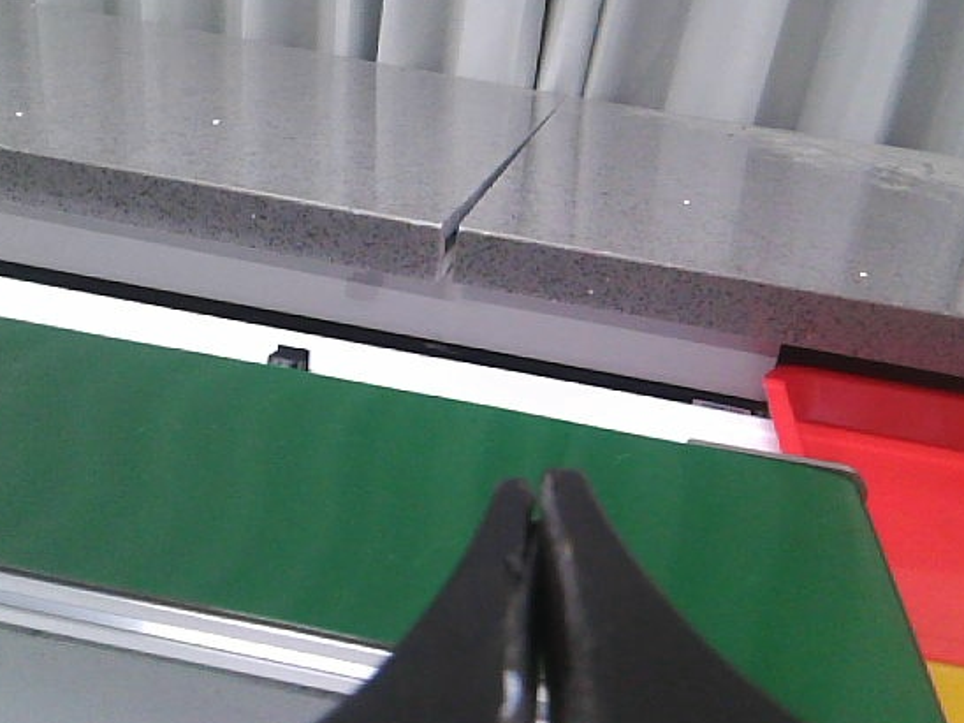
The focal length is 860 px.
Input: Do we move right or left to line up with the green conveyor belt?
Output: left
Input: The green conveyor belt: how far in front of the fingers, along the direction the hand points?
Output: 0.177 metres
